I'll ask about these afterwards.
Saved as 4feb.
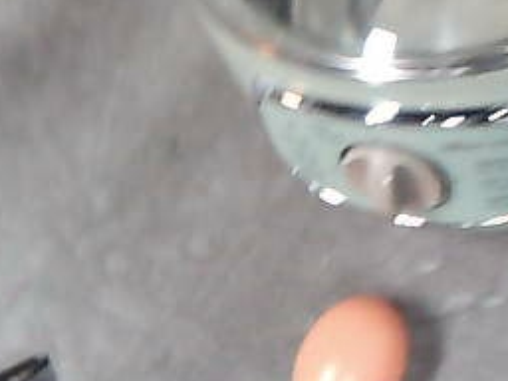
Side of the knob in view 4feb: right.
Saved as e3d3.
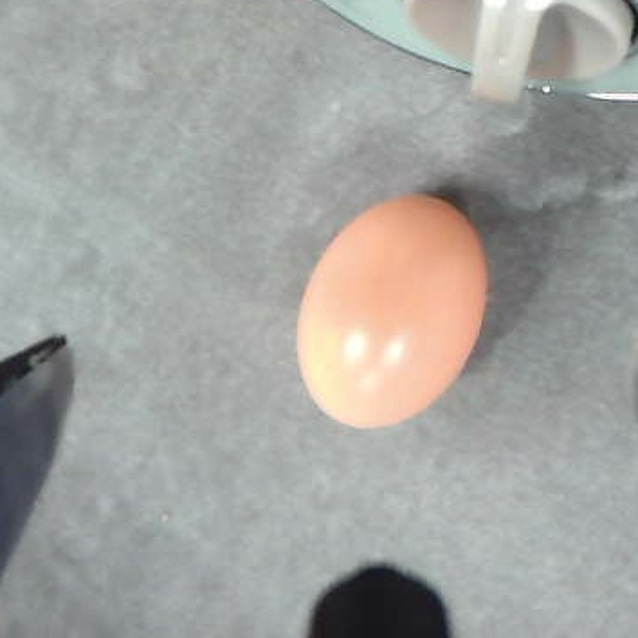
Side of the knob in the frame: right.
